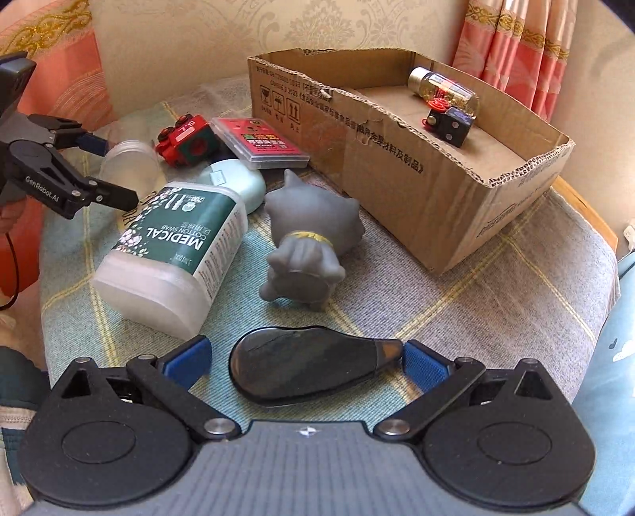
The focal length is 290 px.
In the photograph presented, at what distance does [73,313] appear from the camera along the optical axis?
157 millimetres

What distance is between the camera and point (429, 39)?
21.42 inches

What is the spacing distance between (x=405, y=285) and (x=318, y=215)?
2.76 inches

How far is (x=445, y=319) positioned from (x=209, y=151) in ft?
0.766

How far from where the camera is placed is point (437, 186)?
137mm

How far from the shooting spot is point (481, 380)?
0.076 meters

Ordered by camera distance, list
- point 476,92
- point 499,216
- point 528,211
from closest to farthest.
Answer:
1. point 499,216
2. point 528,211
3. point 476,92

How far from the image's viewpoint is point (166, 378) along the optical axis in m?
0.074

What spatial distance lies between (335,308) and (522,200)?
16.5 centimetres

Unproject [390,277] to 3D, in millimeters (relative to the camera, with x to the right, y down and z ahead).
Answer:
(52, 3, 179)

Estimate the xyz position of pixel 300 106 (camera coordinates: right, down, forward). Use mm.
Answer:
(-5, -128, 203)

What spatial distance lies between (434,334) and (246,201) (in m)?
0.147

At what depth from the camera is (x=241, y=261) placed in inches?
7.24

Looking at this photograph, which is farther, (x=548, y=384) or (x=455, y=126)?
(x=455, y=126)

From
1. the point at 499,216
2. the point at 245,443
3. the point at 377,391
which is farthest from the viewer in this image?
the point at 499,216

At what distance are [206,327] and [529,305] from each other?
0.217 meters

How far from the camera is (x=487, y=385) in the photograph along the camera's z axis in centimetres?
7.5

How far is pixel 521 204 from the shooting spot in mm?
182

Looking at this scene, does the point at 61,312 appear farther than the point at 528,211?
No

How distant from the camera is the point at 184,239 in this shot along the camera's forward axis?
14.0cm

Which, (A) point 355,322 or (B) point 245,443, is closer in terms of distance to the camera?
(B) point 245,443

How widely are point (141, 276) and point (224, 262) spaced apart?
0.048 m

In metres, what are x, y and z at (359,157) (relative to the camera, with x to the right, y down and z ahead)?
(0.034, -0.074, 0.179)
